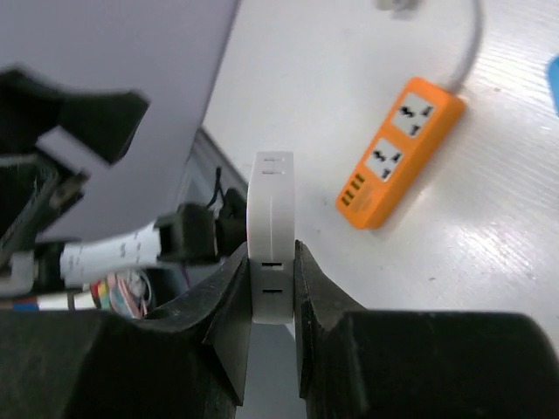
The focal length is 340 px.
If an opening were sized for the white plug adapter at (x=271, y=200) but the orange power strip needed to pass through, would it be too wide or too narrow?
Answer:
Too narrow.
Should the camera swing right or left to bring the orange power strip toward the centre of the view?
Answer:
Right.
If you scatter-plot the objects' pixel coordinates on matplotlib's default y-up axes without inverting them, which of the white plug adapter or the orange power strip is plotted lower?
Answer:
The orange power strip.
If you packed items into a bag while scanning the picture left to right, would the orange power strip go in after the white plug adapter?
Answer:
Yes.
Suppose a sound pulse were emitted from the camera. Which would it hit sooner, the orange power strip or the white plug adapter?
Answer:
The white plug adapter.
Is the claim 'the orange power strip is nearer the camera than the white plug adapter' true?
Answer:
No.
